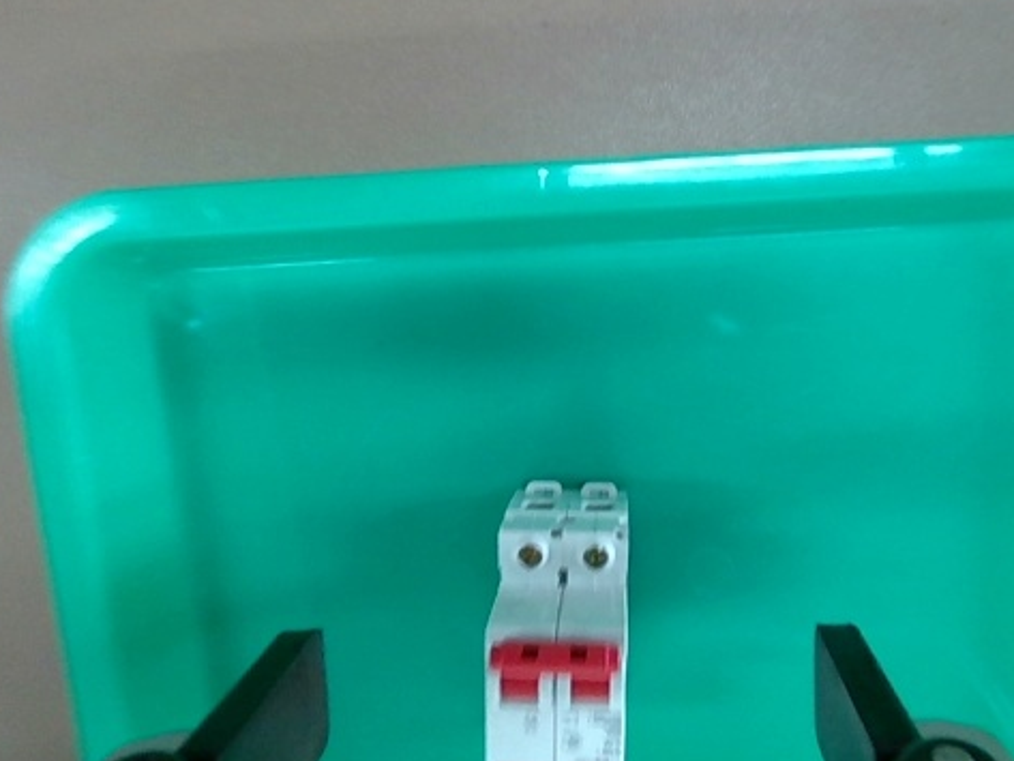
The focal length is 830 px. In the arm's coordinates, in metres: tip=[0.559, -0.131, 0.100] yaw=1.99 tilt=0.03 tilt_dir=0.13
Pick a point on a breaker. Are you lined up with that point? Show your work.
Breaker: pixel (560, 663)
Spot straight below the gripper: (584, 527)
Error right in the picture ≈ -0.004 m
Error up in the picture ≈ -0.024 m
Picture right, in the arm's axes = (cos(yaw), sin(yaw)) = (cos(1.99), sin(1.99)) = (-0.407, 0.913)
Picture up, in the arm's axes = (-sin(yaw), cos(yaw)) = (-0.913, -0.407)
Move = error right · picture right + error up · picture up = -0.004 · (-0.407, 0.913) + (-0.024) · (-0.913, -0.407) = (0.024, 0.006) m
Target = tip + move = (0.559, -0.131) + (0.024, 0.006) = (0.583, -0.125) m
Length of the move = √(0.024² + 0.006²) = 0.025 m
Lined up (within 0.02 m)? 0.025 ≥ 0.02, so no
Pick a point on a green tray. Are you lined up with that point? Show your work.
Green tray: pixel (899, 380)
Spot straight below the gripper: (584, 527)
Error right in the picture ≈ 0.097 m
Error up in the picture ≈ 0.031 m
Picture right, in the arm's axes = (cos(yaw), sin(yaw)) = (cos(1.99), sin(1.99)) = (-0.407, 0.913)
Picture up, in the arm's axes = (-sin(yaw), cos(yaw)) = (-0.913, -0.407)
Move = error right · picture right + error up · picture up = 0.097 · (-0.407, 0.913) + 0.031 · (-0.913, -0.407) = (-0.068, 0.076) m
Target = tip + move = (0.559, -0.131) + (-0.068, 0.076) = (0.491, -0.055) m
Length of the move = √((-0.068)² + 0.076²) = 0.102 m
Lined up (within 0.02 m)? 0.102 ≥ 0.02, so no
